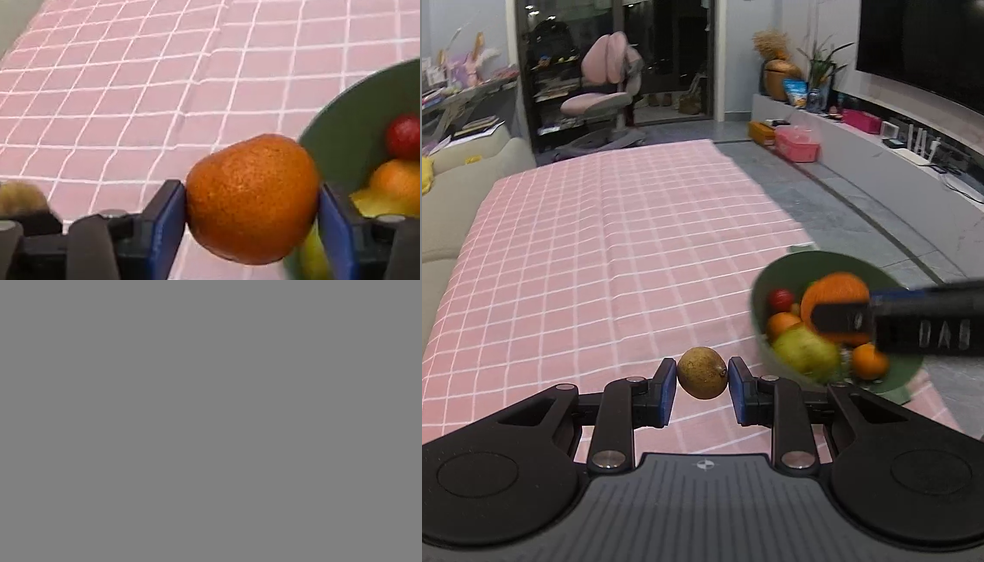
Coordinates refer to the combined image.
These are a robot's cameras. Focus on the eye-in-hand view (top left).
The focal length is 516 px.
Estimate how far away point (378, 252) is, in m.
0.10
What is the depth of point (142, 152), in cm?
41.1
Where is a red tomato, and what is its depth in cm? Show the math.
Position in the image: (409, 137)
Endpoints: (407, 161), (412, 115)
Span in pixels = sqrt((412 - 407)^2 + (161 - 115)^2) = 46 px
Actual span: about 2.8 cm
Depth = focal length * actual span / span in pixels = 516 * 2.8 / 46 = 31.4 cm
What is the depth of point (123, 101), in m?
0.47
